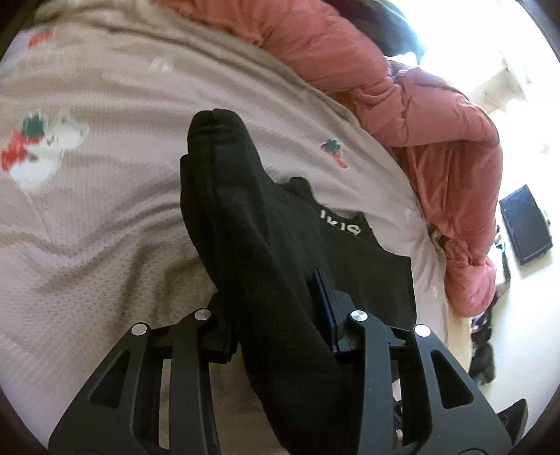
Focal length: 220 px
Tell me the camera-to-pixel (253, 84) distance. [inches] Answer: Depth: 11.1 inches.
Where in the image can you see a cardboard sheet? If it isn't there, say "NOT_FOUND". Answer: NOT_FOUND
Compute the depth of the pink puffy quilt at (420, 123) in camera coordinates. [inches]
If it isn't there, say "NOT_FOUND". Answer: The camera is 14.9 inches from the pink puffy quilt at (420, 123).
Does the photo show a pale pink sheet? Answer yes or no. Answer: Yes
